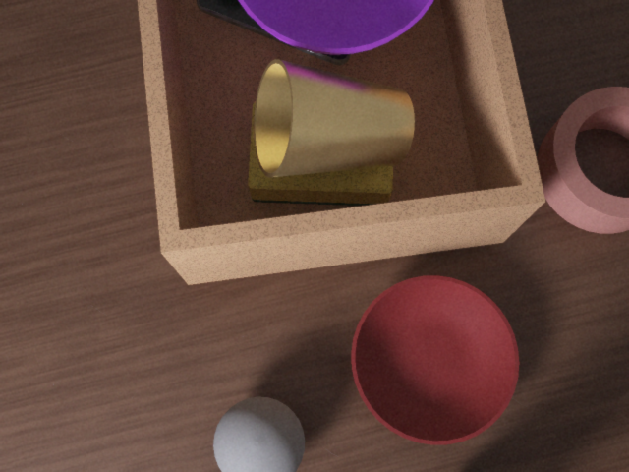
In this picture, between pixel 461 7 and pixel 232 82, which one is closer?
pixel 461 7

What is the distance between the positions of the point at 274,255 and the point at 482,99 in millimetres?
199

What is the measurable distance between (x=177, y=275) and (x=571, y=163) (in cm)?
32.5

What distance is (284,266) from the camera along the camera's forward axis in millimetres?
619

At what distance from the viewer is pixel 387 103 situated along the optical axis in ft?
1.832

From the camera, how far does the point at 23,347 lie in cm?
62.3

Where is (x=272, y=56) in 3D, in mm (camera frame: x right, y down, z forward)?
(-36, -156, 681)

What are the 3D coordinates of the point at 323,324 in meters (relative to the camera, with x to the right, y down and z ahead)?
(0.007, 0.071, 0.629)

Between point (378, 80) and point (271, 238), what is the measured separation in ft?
0.726

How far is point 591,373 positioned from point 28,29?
557mm

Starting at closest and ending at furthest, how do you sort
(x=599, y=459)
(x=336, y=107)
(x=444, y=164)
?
1. (x=336, y=107)
2. (x=599, y=459)
3. (x=444, y=164)

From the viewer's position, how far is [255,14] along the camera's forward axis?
0.568 m

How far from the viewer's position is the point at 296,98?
0.520 m

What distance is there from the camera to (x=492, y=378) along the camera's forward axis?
606mm

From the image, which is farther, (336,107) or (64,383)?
(64,383)

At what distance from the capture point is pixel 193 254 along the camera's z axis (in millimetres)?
536

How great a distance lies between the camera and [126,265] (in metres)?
0.640

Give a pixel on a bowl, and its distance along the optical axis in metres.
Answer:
(434, 360), 0.618 metres

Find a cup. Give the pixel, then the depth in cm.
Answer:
(327, 122), 53.2 cm
